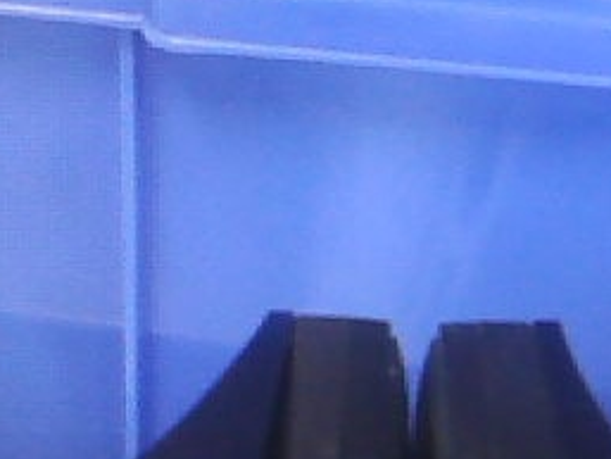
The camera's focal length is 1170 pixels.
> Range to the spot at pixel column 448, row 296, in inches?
It's about 11.2 in away.
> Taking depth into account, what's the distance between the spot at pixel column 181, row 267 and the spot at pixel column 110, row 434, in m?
Close to 0.067 m.
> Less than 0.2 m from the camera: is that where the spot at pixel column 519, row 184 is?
No.
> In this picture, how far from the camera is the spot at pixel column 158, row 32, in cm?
21.8 cm, roughly.
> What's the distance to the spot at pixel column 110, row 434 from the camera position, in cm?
That's 32.3 cm.
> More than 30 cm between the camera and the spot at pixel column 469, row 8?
No.
